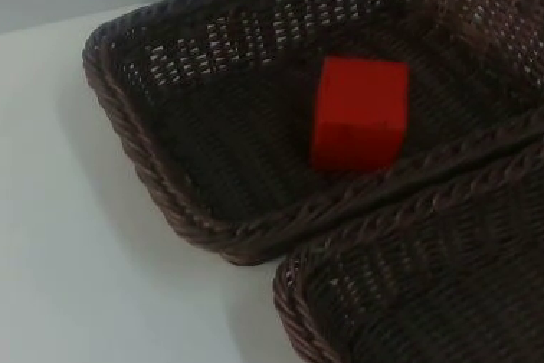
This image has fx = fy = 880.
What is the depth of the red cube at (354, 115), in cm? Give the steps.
Actual span: about 5.2 cm
Endpoints: (316, 112), (406, 120)
Apparent span = sqrt((406 - 316)^2 + (120 - 112)^2) = 90 px
Distance from the camera = focal length * actual span / apparent span = 880 * 5.2 / 90 = 50.8 cm
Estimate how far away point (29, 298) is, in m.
0.526
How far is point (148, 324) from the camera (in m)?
0.514
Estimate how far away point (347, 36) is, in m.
0.618
